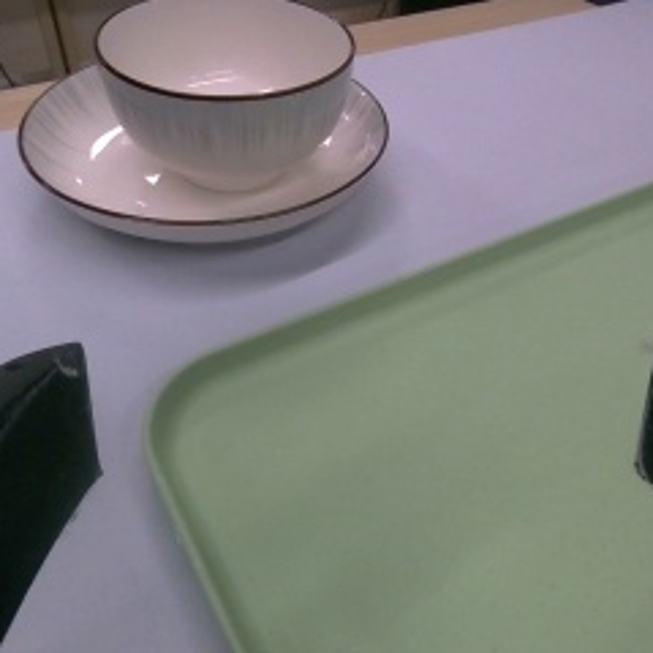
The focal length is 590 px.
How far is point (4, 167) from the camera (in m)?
0.308
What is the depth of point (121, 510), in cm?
18.1
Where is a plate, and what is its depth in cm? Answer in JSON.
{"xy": [110, 183], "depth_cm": 29.4}
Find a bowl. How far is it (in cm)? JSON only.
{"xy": [227, 72], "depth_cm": 30.5}
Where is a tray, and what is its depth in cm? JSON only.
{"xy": [414, 510], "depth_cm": 18.3}
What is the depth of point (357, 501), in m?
0.184
